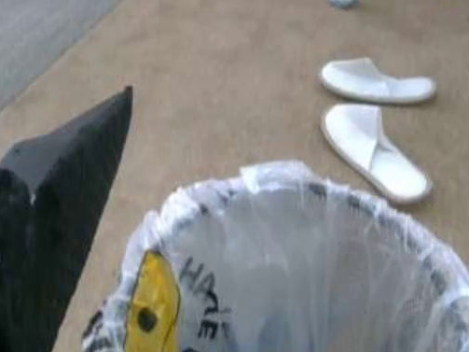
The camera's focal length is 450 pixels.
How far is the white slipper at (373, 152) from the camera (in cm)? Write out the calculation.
Actual size ~ 22.1 cm
Opposite edges: (340, 104), (409, 203)
Size in the image = sqrt((409 - 340)**2 + (203 - 104)**2) = 121 px
Depth = focal length * actual size / size in the image = 450 * 22.1 / 121 = 82.2 cm
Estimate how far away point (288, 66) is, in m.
1.100
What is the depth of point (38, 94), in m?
1.044
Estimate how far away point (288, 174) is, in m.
0.379
